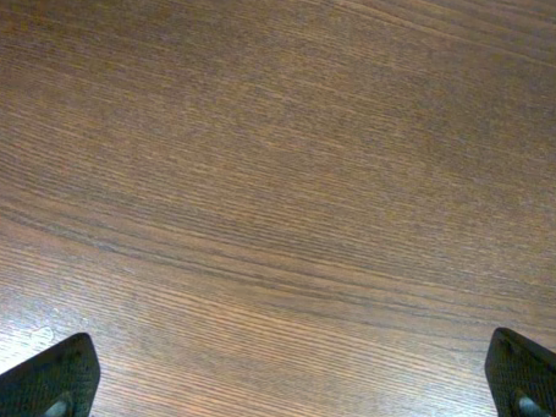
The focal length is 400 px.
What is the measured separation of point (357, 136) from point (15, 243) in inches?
8.08

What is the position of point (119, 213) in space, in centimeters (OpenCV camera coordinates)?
(-9.0, 0.3, 23.0)

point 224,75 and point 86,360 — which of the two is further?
point 224,75

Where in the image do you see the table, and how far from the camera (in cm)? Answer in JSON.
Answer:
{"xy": [295, 175], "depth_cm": 22.5}

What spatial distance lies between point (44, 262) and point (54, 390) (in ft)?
0.58

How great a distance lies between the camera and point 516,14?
218 mm

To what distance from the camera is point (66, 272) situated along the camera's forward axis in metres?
0.23

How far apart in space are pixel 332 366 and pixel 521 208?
0.14 meters

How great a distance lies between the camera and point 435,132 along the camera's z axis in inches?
8.68

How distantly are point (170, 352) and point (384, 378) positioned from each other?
12.3cm

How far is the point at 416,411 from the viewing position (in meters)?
0.22

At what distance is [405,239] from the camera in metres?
0.22

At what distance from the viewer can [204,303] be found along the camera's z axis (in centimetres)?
22.7

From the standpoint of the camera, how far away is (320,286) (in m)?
0.22

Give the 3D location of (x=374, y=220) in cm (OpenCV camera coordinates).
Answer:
(5.5, 0.7, 22.2)

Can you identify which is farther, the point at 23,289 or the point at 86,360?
the point at 23,289

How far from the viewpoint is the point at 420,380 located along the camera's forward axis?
221mm

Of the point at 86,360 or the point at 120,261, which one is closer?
the point at 86,360
